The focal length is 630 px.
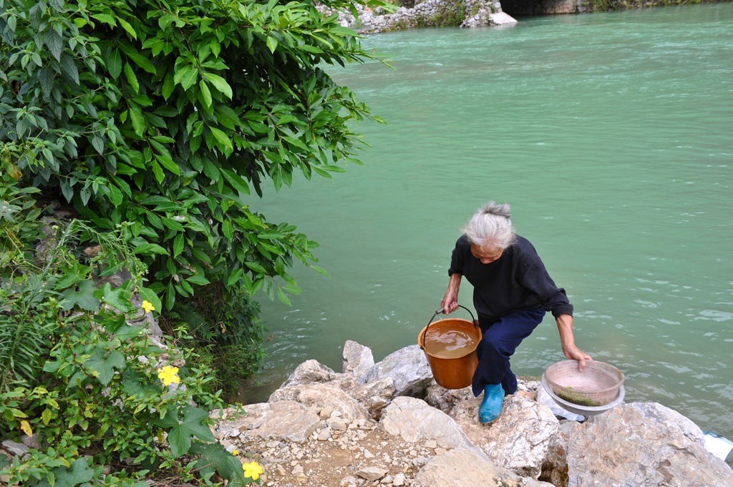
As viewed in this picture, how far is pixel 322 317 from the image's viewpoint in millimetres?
6508

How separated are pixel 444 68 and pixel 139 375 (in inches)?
721

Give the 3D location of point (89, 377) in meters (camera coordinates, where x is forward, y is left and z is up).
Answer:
(2.35, 1.03, -0.50)

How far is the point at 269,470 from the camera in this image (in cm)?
300

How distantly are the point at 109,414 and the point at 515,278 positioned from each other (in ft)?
7.53

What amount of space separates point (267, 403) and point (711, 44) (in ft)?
61.0

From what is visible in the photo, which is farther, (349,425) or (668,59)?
(668,59)

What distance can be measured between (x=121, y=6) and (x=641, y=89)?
43.0 feet

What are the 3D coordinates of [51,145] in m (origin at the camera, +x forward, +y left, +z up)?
(3.02, 1.50, 0.47)

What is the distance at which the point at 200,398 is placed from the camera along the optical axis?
252 cm

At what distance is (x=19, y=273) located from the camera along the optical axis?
295cm

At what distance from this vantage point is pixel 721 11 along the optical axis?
2481 cm

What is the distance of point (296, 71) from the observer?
3.96 meters

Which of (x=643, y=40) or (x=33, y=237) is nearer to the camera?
(x=33, y=237)

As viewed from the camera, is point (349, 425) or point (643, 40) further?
point (643, 40)

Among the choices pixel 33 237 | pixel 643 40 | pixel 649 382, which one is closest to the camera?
pixel 33 237

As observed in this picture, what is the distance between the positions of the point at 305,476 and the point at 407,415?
72 cm

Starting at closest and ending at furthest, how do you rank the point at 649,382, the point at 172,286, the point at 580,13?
the point at 172,286
the point at 649,382
the point at 580,13

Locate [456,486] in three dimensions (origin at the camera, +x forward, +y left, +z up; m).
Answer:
(2.83, -0.40, -1.09)

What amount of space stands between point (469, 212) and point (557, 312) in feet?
16.1

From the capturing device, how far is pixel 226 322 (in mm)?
4844

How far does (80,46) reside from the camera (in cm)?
306

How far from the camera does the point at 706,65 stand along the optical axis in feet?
49.9
